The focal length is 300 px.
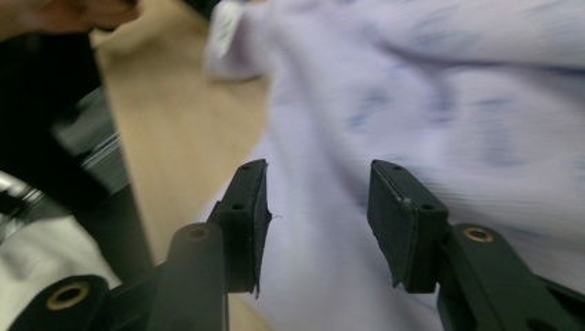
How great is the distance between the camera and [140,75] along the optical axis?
267mm

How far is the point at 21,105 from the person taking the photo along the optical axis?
0.333 metres

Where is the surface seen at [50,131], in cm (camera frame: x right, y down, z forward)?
(-29.9, -4.1, 36.9)

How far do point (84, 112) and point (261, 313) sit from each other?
1786 mm

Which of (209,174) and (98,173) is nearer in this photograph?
(209,174)

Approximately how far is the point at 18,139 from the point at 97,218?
0.513ft

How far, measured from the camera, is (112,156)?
1.295 meters

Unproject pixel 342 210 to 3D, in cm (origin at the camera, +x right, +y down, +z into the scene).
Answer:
(2.3, 2.0, 13.5)

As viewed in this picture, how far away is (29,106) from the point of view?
34.2 centimetres

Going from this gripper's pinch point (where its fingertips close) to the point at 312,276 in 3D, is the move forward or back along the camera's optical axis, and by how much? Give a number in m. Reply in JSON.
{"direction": "forward", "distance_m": 0.021}

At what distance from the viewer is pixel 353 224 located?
128 mm

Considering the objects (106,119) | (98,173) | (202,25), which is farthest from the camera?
(106,119)

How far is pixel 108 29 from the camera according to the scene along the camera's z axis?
264 millimetres

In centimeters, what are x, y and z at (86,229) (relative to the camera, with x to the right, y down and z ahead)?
(-19.1, 6.0, 27.6)

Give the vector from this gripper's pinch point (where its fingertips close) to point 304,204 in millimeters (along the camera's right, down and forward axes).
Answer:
(-3, 13, 39)

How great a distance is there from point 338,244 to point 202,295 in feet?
0.281

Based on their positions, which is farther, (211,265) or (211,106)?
(211,106)

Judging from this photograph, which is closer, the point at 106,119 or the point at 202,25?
the point at 202,25

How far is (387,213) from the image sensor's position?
7.9cm

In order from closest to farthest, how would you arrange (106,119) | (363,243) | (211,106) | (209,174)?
1. (363,243)
2. (209,174)
3. (211,106)
4. (106,119)

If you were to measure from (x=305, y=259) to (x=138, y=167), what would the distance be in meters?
0.137

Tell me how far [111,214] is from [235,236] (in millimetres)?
276

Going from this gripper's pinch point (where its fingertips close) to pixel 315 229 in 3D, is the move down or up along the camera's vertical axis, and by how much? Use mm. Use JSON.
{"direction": "down", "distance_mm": 24}

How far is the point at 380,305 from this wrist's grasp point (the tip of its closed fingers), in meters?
0.059

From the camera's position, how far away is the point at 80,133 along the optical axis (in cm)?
145.2

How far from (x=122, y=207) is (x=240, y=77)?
19.1 cm

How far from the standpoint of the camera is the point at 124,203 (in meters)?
0.308
